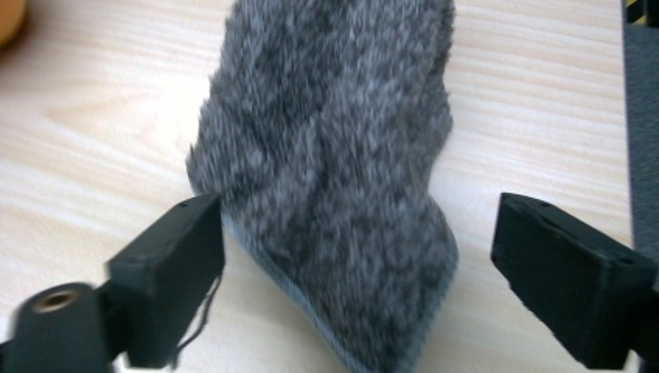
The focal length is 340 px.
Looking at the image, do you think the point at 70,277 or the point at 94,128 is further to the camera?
the point at 94,128

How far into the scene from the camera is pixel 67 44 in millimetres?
209

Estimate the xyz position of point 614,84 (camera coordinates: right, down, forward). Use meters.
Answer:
(0.153, -0.054, 0.180)

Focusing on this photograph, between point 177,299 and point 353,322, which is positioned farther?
point 353,322

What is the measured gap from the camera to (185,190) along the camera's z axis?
0.166 m

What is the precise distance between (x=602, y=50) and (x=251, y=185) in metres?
0.208

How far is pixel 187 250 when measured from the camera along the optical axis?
0.072 meters

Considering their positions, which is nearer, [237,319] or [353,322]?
[353,322]

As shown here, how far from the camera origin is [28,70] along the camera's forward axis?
7.94 inches

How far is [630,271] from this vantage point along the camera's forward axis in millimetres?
61

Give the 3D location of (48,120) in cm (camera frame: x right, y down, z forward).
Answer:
(-15.6, -3.7, 18.7)

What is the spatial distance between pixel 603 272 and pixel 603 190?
12.3 cm

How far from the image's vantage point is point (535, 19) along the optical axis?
0.200m

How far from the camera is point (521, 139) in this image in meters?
0.170

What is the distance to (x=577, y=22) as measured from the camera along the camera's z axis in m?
0.197

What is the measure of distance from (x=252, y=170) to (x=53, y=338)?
0.270 feet
